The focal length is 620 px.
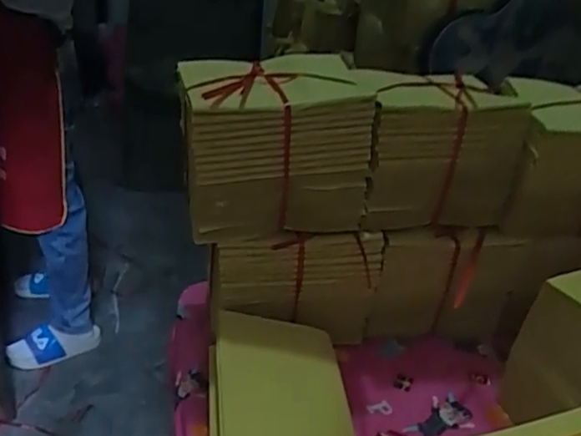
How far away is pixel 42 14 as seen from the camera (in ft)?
5.095

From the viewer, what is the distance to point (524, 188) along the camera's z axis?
24.21 inches

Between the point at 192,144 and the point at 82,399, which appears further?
the point at 82,399

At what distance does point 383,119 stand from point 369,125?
0.057 ft

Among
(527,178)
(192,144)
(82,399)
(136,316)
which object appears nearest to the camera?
(192,144)

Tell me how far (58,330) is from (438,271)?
1.224m

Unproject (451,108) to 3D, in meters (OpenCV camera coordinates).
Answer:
(0.149, -0.101, 0.571)

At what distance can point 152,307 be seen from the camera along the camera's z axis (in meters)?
1.751

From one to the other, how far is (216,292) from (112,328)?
117.0cm

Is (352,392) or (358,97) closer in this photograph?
(358,97)

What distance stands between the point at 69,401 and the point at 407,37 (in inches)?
43.85

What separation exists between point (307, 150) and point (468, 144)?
166mm

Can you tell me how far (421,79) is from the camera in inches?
23.21

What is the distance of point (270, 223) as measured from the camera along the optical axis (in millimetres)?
557

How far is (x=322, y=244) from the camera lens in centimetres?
58.4

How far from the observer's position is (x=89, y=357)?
1.599 metres

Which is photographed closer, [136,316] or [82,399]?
[82,399]

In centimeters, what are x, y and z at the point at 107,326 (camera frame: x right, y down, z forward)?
(-49.6, 29.2, 167.0)

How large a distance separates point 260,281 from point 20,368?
1193 millimetres

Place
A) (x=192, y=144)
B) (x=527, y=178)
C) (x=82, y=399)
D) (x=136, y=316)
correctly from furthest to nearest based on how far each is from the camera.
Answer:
1. (x=136, y=316)
2. (x=82, y=399)
3. (x=527, y=178)
4. (x=192, y=144)

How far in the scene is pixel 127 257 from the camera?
2.105 meters

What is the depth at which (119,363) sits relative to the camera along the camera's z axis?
1.580m

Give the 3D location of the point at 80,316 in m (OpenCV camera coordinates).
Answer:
(-0.534, 0.249, 1.570)
